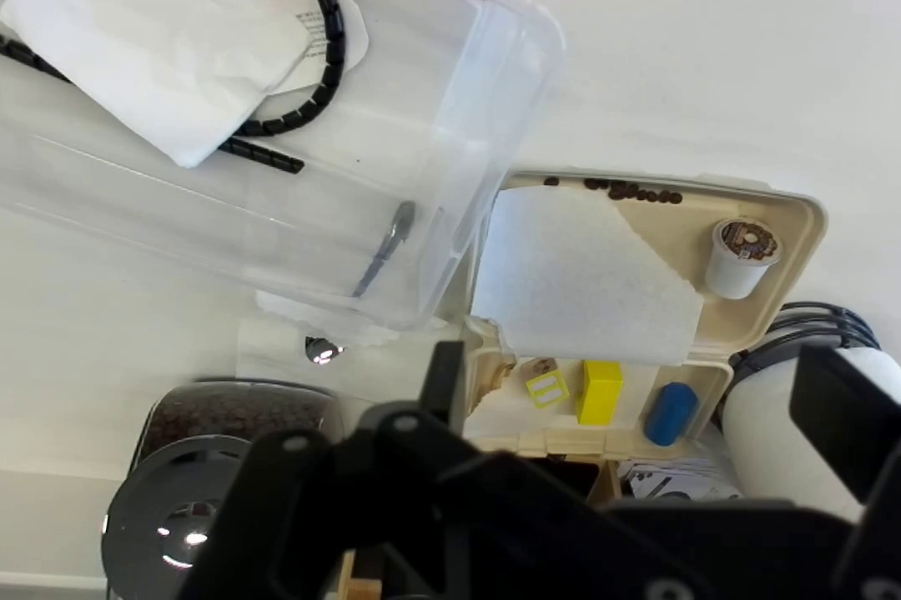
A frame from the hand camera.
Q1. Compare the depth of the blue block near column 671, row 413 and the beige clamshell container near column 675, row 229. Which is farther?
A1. blue block

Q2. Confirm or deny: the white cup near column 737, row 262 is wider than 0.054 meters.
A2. no

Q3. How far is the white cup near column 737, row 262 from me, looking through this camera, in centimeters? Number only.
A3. 43.7

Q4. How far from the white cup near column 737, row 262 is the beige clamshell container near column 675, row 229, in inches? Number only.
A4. 2.1

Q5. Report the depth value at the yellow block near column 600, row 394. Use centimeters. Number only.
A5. 52.4

